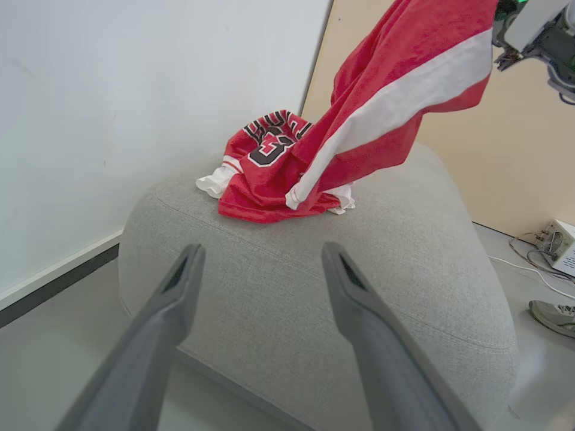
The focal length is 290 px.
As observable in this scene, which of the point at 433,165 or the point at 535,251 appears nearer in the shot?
the point at 433,165

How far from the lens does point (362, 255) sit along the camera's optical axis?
0.37 metres

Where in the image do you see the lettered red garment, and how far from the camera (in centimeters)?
(265, 150), 38.4 centimeters

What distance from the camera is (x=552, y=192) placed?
4.716 ft

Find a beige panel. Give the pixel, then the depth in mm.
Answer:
(532, 150), 1401 mm

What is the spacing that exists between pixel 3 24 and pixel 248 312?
48.9cm

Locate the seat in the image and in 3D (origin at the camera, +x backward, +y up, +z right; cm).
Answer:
(291, 287), at (-34.3, -8.5, 0.5)

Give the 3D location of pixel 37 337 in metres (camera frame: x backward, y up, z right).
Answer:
(-0.469, -0.225, -0.459)

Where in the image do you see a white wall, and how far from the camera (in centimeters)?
(53,120), 43.9 centimeters

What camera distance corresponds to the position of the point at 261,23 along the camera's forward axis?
36.91 inches

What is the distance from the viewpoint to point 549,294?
3.874 feet

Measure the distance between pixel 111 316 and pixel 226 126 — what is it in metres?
0.69

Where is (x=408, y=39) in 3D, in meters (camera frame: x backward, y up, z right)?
(-0.253, 0.146, 0.099)

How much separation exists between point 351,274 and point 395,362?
0.03 metres

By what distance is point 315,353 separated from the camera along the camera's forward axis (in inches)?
13.48

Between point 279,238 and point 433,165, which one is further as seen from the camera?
point 433,165

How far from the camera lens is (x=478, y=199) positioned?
1.55 m

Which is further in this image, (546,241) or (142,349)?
(546,241)

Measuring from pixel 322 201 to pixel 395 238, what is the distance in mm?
111

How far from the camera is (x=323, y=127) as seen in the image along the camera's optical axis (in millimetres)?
328

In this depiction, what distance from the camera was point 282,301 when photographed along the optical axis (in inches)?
13.51
